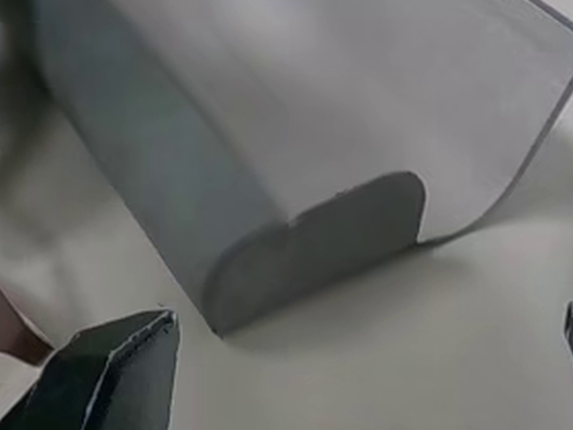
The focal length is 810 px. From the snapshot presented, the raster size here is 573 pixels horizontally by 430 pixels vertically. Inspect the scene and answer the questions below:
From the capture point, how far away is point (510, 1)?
0.203 m

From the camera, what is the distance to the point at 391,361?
176mm

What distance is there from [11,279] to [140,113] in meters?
0.048

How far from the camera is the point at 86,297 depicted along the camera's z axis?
7.06 inches

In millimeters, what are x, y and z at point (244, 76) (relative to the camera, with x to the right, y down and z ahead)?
(-13, -41, 240)

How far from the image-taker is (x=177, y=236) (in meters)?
0.175

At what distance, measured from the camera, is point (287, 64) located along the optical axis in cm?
24.7

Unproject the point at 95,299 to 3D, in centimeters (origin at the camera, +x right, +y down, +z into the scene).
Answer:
(-4.3, 1.9, 17.9)

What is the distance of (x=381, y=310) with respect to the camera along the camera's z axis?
0.608 feet

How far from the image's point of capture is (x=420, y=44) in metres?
0.228

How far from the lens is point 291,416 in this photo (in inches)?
6.41

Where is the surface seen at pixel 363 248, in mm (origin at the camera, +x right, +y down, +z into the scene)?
(18, 8, 187)

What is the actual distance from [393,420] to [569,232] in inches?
3.09

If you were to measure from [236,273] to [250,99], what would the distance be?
8.0 centimetres

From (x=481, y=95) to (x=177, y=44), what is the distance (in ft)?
0.283

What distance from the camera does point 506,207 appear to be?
213 millimetres

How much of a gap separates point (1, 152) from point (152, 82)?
0.047 meters
